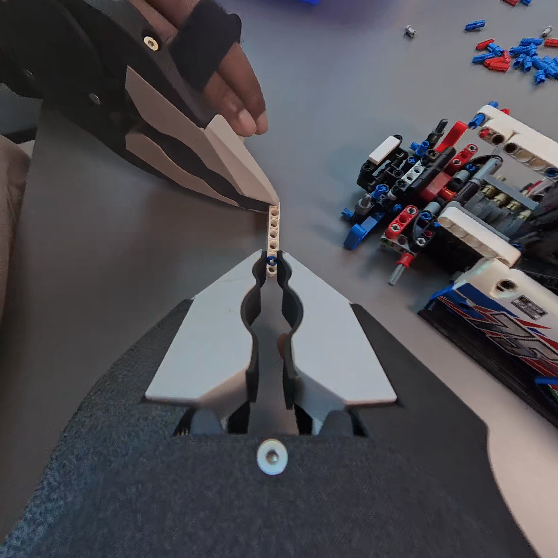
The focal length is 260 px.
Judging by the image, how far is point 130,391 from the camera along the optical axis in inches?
2.54

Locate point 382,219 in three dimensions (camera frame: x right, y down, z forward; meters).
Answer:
(0.071, -0.042, 0.181)

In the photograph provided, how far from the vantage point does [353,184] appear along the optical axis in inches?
7.70

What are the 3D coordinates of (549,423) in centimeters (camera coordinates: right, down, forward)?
(14.8, 7.9, 14.5)

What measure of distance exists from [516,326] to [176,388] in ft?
0.51

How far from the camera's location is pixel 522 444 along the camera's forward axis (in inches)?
5.61

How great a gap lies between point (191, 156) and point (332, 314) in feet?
0.47

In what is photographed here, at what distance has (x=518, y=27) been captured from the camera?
243mm

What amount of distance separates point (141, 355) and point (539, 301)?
164mm

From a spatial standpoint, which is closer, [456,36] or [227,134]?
[227,134]

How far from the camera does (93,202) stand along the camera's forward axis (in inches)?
7.71

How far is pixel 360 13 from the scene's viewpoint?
256 millimetres

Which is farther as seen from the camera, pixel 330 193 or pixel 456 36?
pixel 456 36

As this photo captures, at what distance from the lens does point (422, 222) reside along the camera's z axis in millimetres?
157

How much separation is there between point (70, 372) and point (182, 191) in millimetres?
142

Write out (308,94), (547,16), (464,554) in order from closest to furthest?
(464,554)
(308,94)
(547,16)

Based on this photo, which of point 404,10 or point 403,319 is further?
point 404,10

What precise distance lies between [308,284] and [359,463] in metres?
0.07

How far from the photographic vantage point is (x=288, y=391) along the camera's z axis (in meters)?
0.08

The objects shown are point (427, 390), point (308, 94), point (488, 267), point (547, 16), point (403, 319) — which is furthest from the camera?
point (547, 16)

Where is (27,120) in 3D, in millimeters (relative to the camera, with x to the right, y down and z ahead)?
(-301, -189, 299)

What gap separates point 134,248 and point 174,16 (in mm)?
134

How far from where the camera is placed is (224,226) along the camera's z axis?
0.19 m
